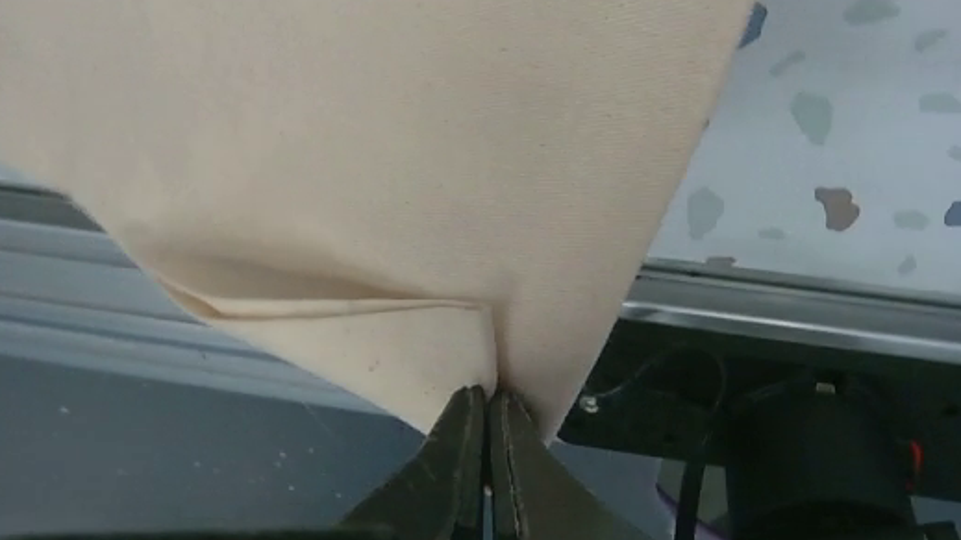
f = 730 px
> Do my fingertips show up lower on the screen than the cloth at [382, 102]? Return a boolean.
True
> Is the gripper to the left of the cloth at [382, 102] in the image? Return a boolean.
False
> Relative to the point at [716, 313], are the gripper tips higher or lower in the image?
Lower
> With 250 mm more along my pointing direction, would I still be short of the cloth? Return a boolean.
False
